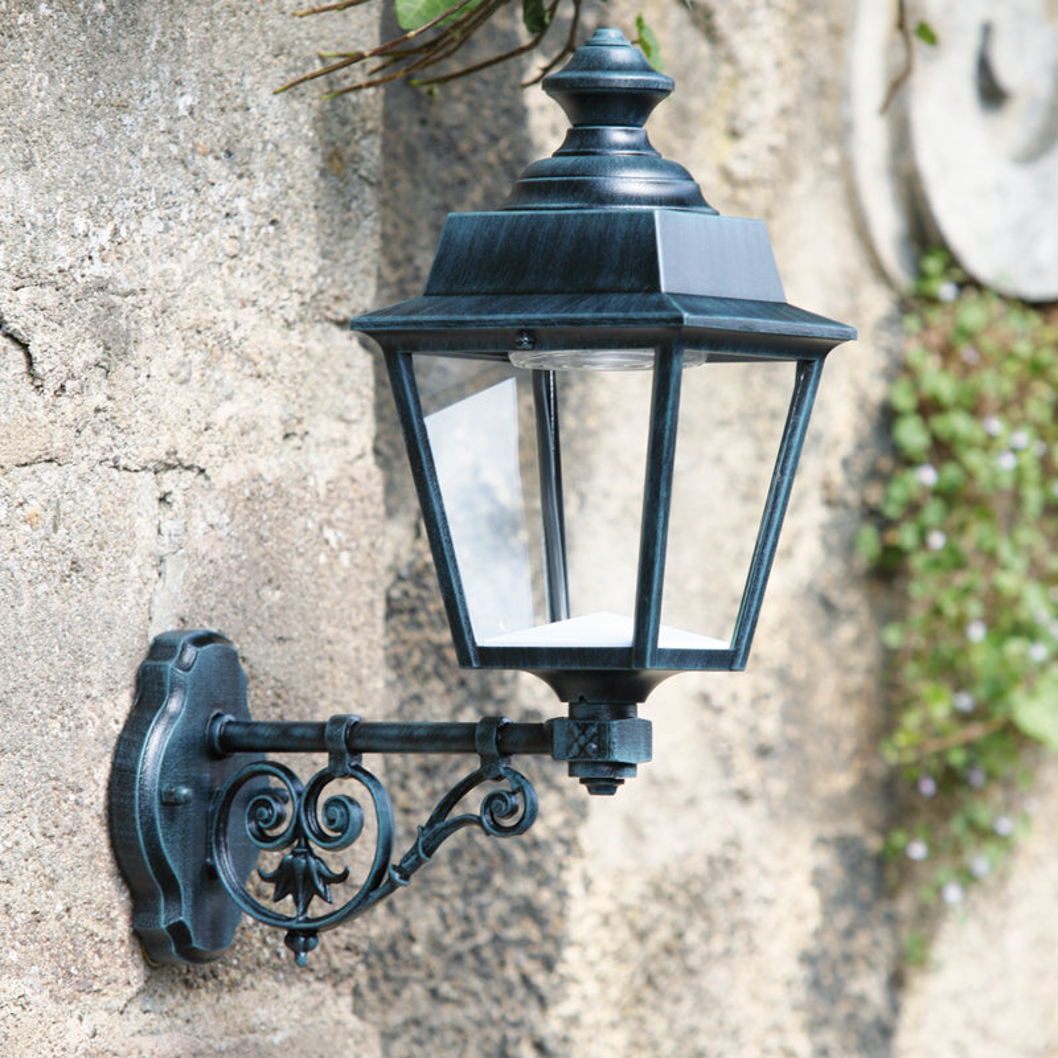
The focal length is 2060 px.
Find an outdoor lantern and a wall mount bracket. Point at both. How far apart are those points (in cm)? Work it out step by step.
Outdoor lantern: at (501, 525), depth ≈ 101.1 cm
Wall mount bracket: at (288, 825), depth ≈ 104.7 cm
Gap in the image plane ≈ 18.8 cm
Depth gap = 104.7 − 101.1 = 3.6 cm
Total distance = √(gap in the image plane² + depth gap²) = √(18.8² + 3.6²) = 19.1 cm
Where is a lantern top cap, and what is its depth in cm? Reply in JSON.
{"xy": [606, 138], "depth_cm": 99.6}
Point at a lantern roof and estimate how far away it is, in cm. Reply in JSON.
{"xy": [606, 244], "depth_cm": 94.7}
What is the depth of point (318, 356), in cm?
119.4
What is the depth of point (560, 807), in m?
1.318
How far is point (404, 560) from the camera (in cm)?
126.7
